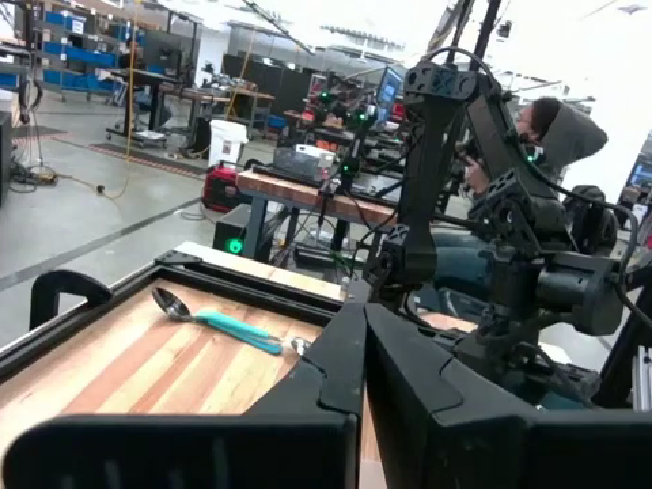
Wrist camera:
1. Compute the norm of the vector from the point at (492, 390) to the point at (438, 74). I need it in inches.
23.5 inches
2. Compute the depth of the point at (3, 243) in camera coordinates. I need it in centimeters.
253.8 centimeters
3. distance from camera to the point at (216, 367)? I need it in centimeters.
53.2 centimeters
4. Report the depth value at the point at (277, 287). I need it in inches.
29.6 inches
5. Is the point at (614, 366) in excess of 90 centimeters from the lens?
no
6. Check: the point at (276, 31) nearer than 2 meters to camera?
no
